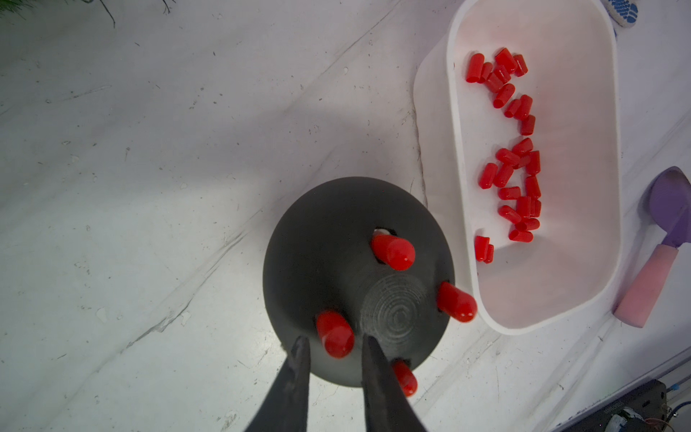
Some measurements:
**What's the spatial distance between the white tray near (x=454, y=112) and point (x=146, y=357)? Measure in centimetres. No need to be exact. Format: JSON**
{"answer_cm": 29}

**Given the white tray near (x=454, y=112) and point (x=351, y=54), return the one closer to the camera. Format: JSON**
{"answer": "white tray near (x=454, y=112)"}

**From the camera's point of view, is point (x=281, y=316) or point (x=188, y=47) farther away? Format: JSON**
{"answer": "point (x=188, y=47)"}

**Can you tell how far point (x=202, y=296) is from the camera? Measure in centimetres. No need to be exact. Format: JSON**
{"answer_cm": 20}

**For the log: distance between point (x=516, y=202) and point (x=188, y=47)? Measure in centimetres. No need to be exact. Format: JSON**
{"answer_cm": 33}

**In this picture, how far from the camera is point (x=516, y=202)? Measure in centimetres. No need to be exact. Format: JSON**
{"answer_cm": 26}

